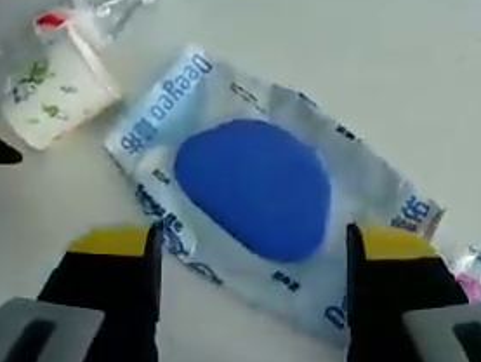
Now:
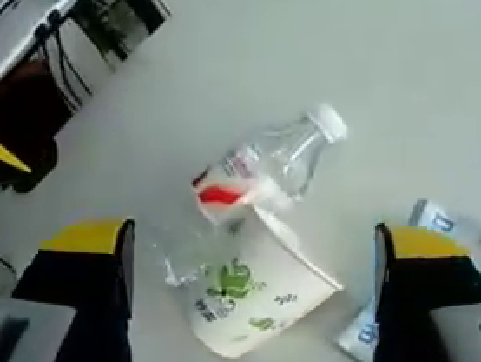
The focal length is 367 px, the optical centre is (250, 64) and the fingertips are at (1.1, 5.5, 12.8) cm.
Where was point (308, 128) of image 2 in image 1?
out of view
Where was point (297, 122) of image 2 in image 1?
out of view
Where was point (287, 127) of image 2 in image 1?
out of view
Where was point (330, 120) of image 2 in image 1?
out of view
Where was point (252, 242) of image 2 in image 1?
[59, 50]
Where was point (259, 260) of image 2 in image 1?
[59, 60]
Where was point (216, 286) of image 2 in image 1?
[27, 76]
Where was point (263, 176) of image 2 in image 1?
[81, 11]
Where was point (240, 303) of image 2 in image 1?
[38, 88]
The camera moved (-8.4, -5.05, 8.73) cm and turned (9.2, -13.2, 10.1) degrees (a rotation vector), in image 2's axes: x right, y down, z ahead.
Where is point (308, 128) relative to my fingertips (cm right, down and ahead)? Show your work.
In image 1: out of view, so can't triangulate
Depth by eye: about 25.4 cm
Right of the camera = (x - centre x) * depth / focal length = (308 - 250) * 25.4 / 367 = 4.0 cm
Down from the camera = (y - centre y) * depth / focal length = (128 - 64) * 25.4 / 367 = 4.4 cm
From the fingertips = (right, down, depth) - fingertips = (4.0, 4.4, 25.4) - (1.1, 5.5, 12.8) = (2.9, -1.1, 12.6) cm
Between the fingers? no
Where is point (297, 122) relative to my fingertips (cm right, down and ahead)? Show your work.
In image 1: out of view, so can't triangulate
Depth by eye: about 26.1 cm
Right of the camera = (x - centre x) * depth / focal length = (297 - 250) * 26.1 / 367 = 3.3 cm
Down from the camera = (y - centre y) * depth / focal length = (122 - 64) * 26.1 / 367 = 4.1 cm
From the fingertips = (right, down, depth) - fingertips = (3.3, 4.1, 26.1) - (1.1, 5.5, 12.8) = (2.2, -1.4, 13.3) cm
Between the fingers? no
